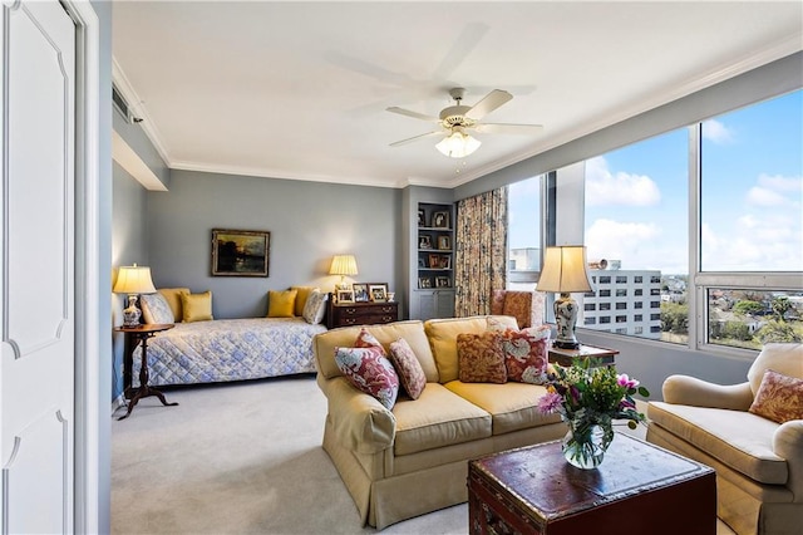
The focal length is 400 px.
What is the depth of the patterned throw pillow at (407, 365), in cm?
240.6
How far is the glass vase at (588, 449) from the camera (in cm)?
157.3
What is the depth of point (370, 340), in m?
2.459
